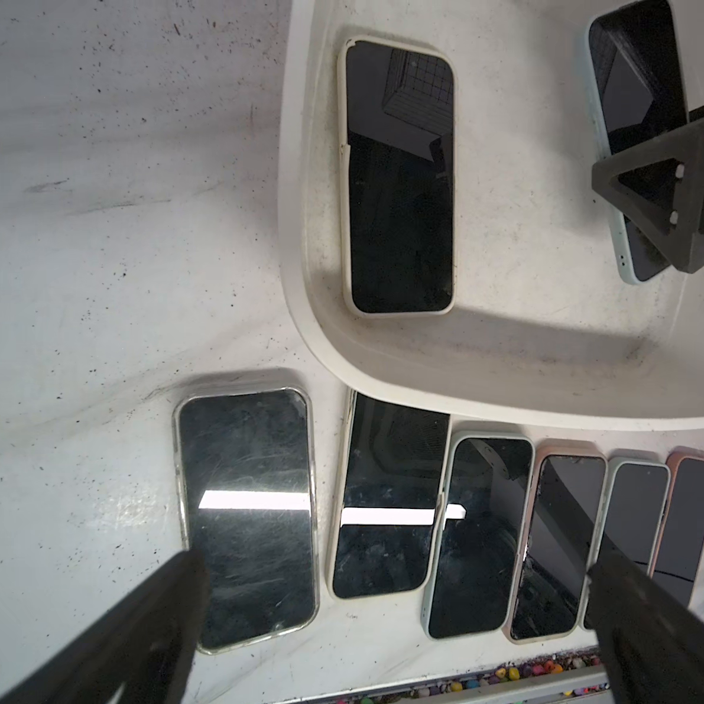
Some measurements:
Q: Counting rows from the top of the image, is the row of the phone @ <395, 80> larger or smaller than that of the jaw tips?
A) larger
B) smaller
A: B) smaller
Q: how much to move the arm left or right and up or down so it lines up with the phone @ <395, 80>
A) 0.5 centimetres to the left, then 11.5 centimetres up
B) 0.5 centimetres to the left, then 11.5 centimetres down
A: A) 0.5 centimetres to the left, then 11.5 centimetres up
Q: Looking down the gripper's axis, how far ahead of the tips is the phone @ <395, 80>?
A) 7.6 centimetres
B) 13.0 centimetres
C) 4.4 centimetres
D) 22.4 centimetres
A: D) 22.4 centimetres
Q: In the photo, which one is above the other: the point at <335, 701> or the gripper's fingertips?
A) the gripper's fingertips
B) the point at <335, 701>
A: A) the gripper's fingertips
